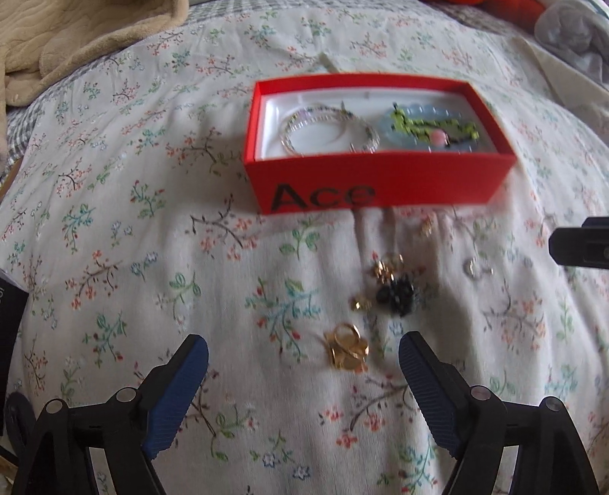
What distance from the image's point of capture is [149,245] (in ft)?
0.607

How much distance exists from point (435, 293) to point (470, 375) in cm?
5.8

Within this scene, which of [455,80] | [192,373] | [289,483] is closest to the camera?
[192,373]

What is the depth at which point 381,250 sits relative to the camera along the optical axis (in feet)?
0.608

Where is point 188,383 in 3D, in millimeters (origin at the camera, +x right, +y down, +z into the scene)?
(-42, 46, 87)

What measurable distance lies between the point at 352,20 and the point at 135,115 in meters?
0.346

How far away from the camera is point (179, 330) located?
0.534ft

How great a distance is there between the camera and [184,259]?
7.14 inches

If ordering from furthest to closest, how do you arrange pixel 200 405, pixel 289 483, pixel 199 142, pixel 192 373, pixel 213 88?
pixel 213 88, pixel 199 142, pixel 200 405, pixel 289 483, pixel 192 373

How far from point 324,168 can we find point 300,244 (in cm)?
5.4

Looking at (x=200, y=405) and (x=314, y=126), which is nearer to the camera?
(x=200, y=405)

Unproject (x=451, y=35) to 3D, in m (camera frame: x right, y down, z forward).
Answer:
(0.248, -0.374, 0.315)

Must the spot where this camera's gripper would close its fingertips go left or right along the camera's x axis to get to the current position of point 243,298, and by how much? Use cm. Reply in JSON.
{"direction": "left", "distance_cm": 3.8}

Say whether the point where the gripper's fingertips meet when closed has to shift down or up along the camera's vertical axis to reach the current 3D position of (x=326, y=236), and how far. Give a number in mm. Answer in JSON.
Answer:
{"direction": "up", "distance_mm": 48}

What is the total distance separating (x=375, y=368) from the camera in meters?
0.150

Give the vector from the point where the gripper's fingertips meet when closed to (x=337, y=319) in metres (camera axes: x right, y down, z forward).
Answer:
(0.020, 0.003, 0.035)

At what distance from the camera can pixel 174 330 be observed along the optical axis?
0.533 ft

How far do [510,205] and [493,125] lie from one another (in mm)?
68

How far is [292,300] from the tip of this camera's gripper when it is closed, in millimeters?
41

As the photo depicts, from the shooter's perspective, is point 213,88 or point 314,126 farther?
point 213,88

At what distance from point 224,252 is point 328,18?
0.397 meters

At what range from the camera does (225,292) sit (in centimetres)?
17.4

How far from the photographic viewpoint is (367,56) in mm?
322

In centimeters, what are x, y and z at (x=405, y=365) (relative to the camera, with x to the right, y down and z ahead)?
(4.1, 4.4, 10.2)

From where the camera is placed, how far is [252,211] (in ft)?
0.663

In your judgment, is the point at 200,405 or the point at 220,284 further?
the point at 220,284

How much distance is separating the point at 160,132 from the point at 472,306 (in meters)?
0.318
